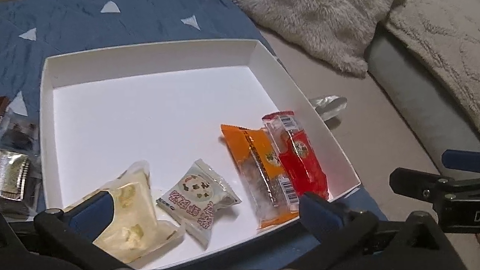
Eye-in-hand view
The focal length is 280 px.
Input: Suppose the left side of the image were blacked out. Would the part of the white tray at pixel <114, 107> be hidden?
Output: yes
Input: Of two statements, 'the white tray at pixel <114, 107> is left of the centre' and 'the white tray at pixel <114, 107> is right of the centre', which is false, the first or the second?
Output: the second
